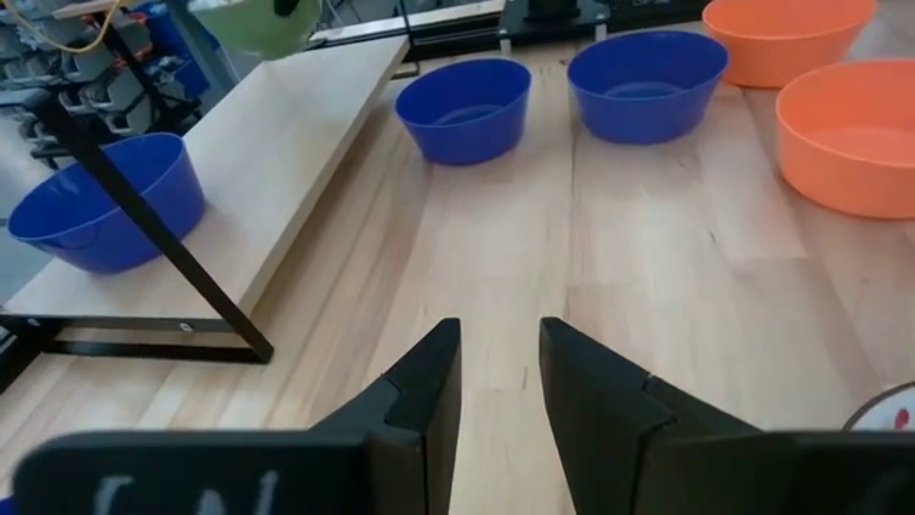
From the tips of the fingers, how far forward along the approach axis is the solid blue mini bowl seen at (67, 235)?

17.6 cm more.

In the photo, does the solid blue mini bowl seen at (67, 235) appear to the left of the hand?

Yep.

